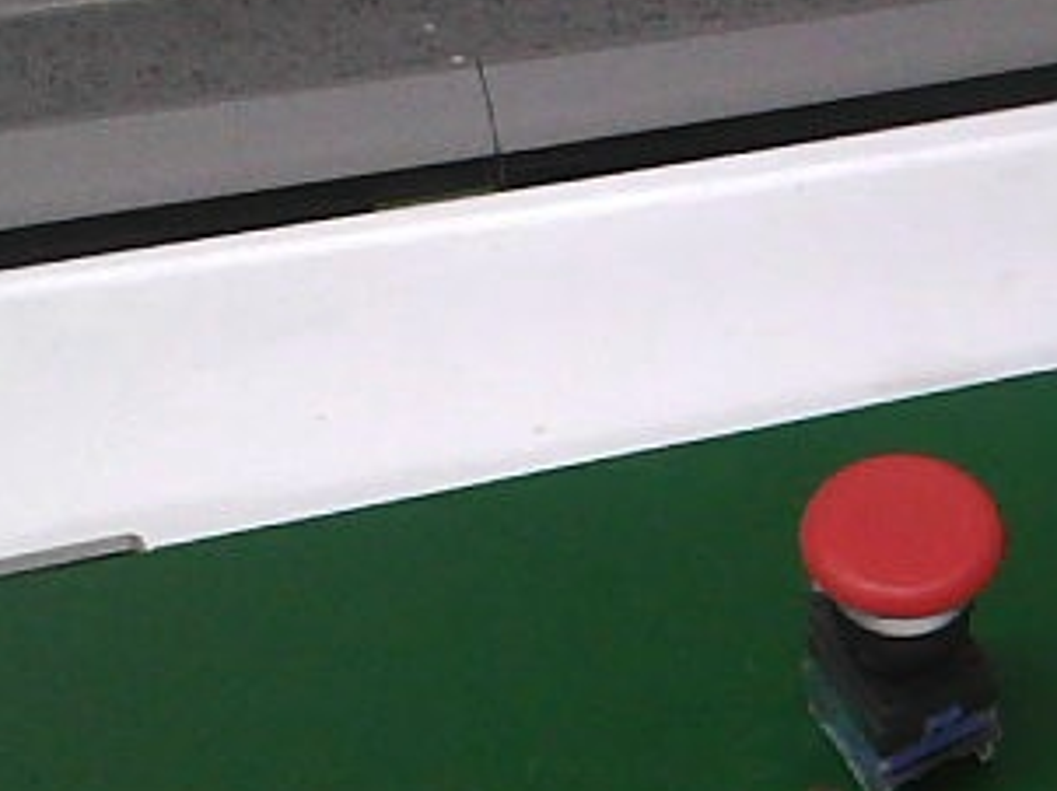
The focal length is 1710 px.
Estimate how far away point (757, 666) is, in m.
0.388
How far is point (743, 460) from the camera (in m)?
0.427
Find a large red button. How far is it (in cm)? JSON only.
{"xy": [901, 530], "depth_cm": 32.0}
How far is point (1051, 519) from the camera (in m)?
0.409
